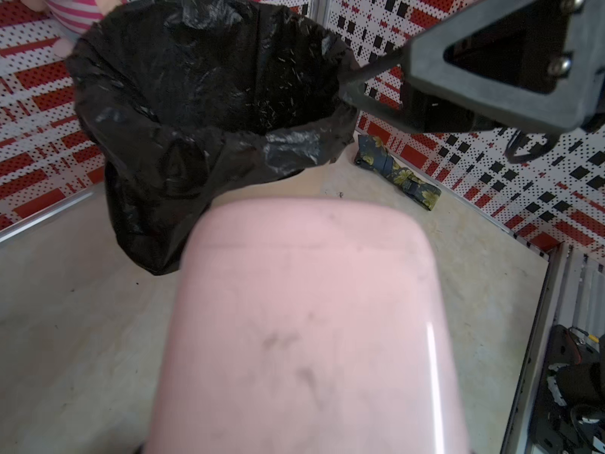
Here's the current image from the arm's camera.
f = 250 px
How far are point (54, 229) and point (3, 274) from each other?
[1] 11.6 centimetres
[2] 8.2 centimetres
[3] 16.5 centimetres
[2]

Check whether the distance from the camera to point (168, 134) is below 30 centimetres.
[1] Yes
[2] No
[1]

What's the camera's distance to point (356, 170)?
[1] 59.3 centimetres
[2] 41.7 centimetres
[1]

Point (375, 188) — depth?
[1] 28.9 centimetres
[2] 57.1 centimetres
[2]

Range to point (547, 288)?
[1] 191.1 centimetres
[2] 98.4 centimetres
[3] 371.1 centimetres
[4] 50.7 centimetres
[4]

